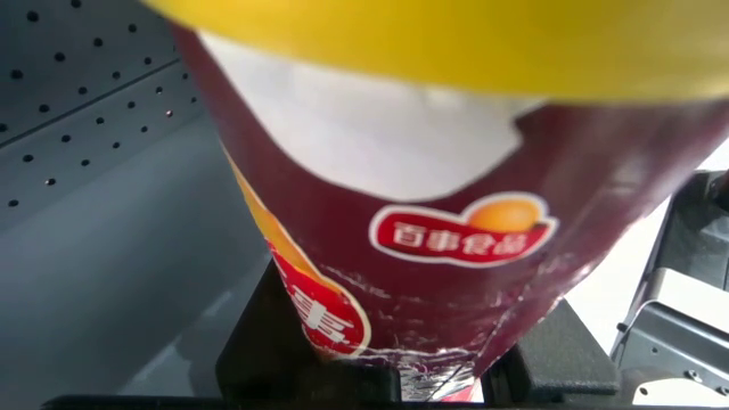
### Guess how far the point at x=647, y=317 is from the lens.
Maybe 0.402 m.

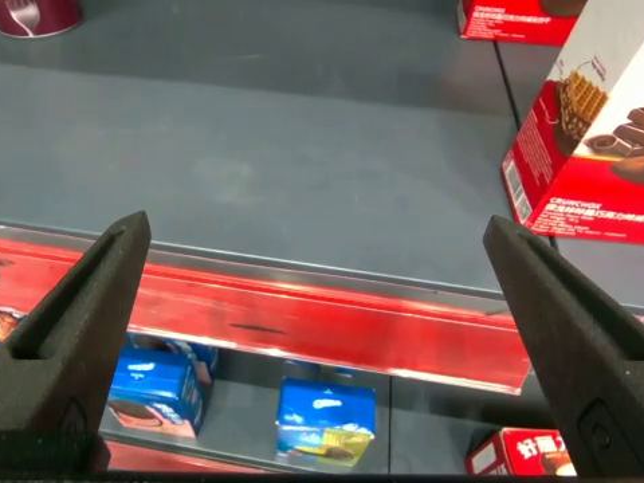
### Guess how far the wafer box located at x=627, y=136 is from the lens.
Maybe 0.168 m.

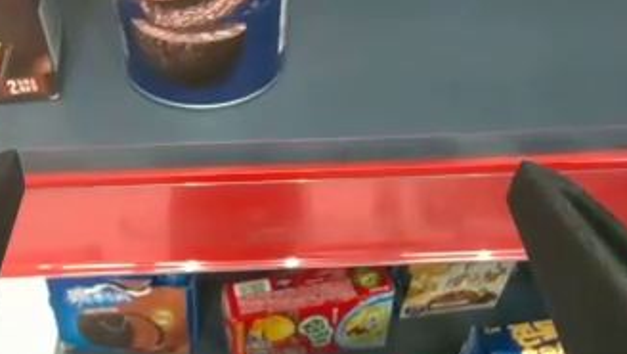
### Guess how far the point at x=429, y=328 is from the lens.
Maybe 0.568 m.

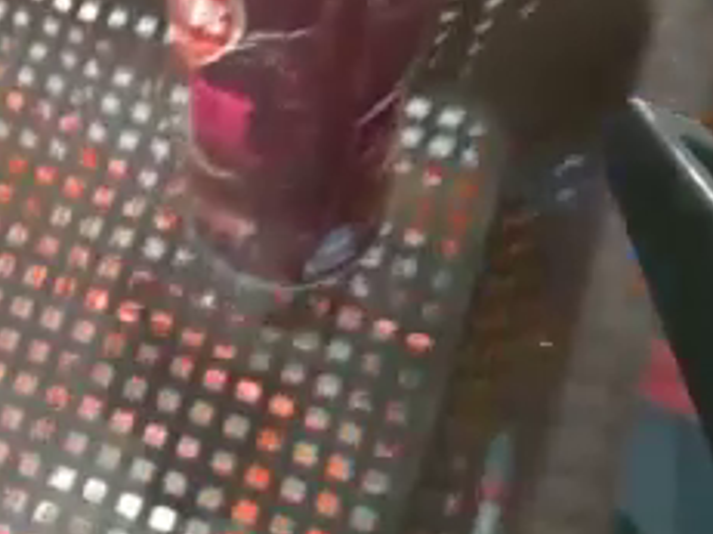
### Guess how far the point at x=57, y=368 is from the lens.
Maybe 0.321 m.

